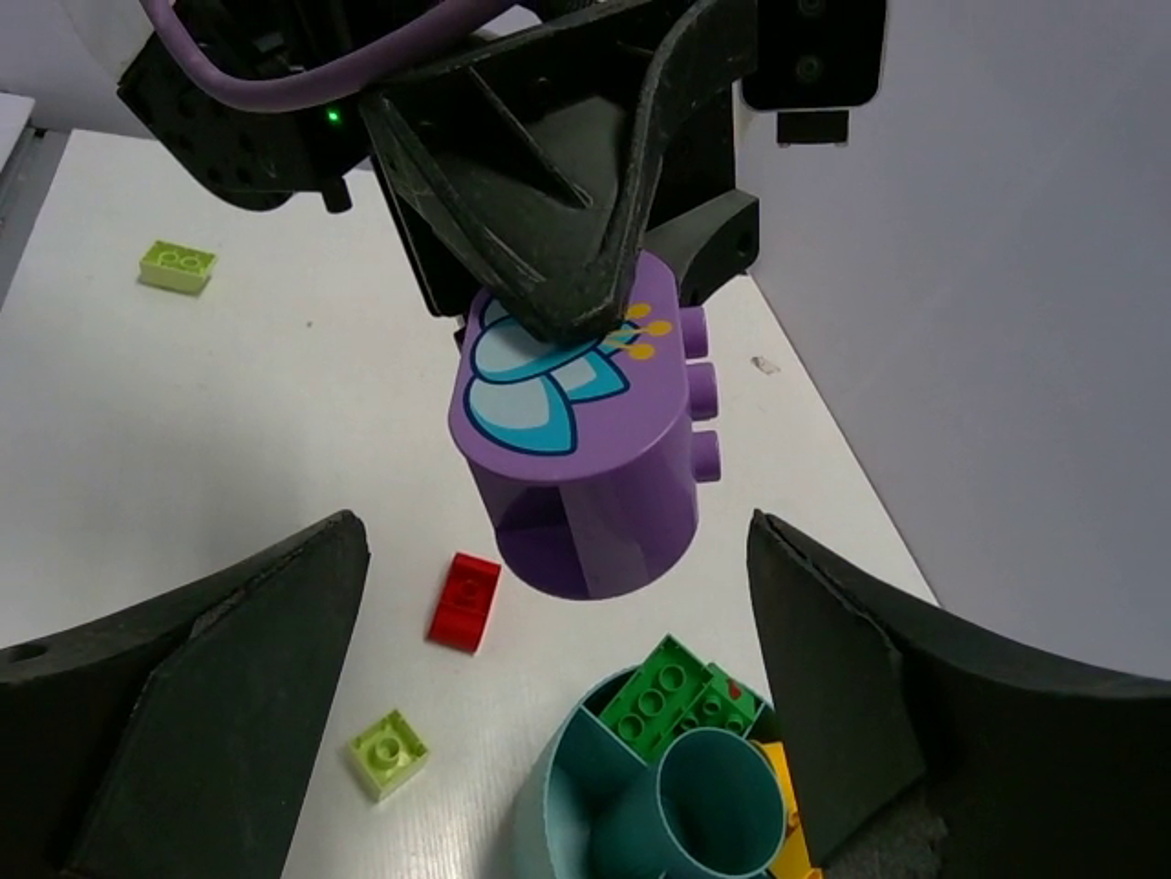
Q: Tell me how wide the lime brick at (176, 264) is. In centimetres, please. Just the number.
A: 5.2
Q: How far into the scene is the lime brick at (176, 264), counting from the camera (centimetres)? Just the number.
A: 56.0
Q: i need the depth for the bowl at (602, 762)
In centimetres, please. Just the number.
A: 35.7
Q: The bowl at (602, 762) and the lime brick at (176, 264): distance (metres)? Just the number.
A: 0.493
